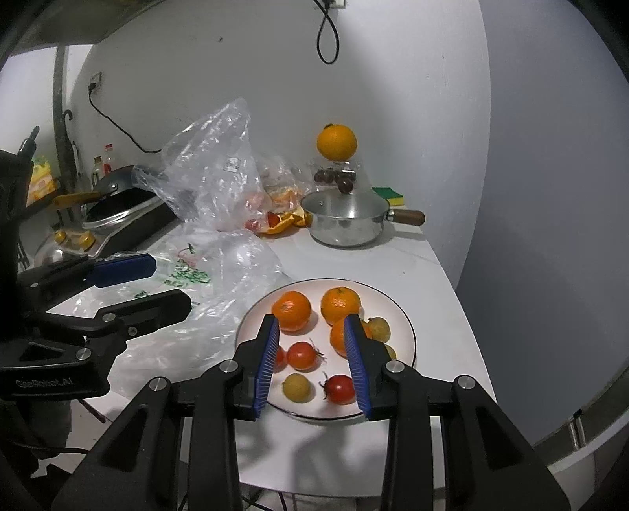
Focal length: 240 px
Is the point at [170, 70] in front of the point at [103, 256], as seen from the camera? True or false? -> false
Give me the range from the camera to the point at [483, 278]. -> 44.9 cm
Depth of the point at [382, 248] from the viewer? -> 42.0 cm
What's the range from the camera to the point at [385, 297]? -> 26.6 cm
Estimate the distance that separates the point at [183, 137] and the point at [103, 256]. -> 27.6 cm
Is the point at [183, 137] farther from the camera than the point at [314, 404], or is it the other way around? -> the point at [183, 137]
